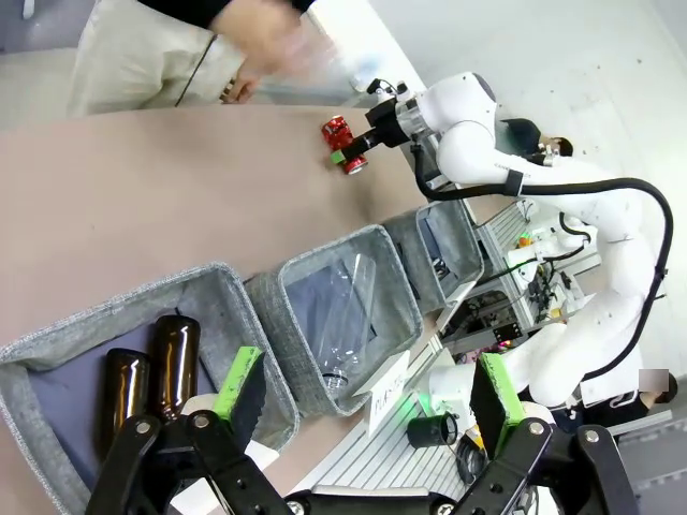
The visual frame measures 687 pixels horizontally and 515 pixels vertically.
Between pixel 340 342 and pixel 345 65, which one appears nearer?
pixel 340 342

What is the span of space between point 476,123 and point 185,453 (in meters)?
0.65

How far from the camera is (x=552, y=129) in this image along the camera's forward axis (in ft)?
9.66

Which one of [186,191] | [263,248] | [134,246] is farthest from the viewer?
[263,248]

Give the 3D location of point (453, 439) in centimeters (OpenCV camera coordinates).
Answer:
(27.6, 44.1, 88.0)

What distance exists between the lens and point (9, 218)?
335 mm

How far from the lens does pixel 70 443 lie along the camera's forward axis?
1.016 feet

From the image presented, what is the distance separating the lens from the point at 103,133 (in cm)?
46.4

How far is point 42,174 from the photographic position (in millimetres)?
380

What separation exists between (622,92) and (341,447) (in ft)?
11.42

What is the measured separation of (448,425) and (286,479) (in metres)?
0.54

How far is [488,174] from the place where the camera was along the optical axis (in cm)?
58.9

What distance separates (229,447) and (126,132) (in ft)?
1.81

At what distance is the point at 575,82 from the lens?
8.787 ft

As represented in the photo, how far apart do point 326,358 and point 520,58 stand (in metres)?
3.35

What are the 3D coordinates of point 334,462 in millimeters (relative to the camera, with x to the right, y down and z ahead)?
(-18, 404, 717)

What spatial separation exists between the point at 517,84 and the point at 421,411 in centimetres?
310.2

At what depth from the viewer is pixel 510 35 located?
279.2cm

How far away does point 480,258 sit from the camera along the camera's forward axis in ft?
3.24

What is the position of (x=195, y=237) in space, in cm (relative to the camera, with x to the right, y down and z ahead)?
(-21.0, -3.7, 52.8)

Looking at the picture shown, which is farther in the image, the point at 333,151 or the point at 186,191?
the point at 333,151

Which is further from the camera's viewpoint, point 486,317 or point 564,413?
point 486,317

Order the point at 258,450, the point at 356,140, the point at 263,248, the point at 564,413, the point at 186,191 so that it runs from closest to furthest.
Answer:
the point at 258,450 < the point at 186,191 < the point at 263,248 < the point at 356,140 < the point at 564,413
